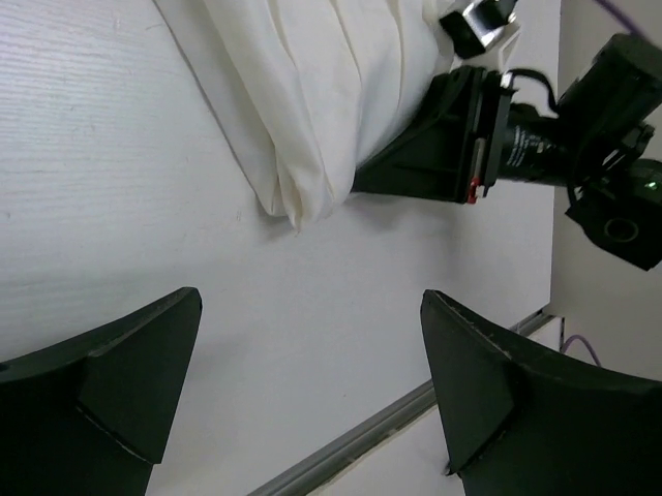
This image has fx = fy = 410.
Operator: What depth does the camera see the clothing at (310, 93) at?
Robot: Around 266mm
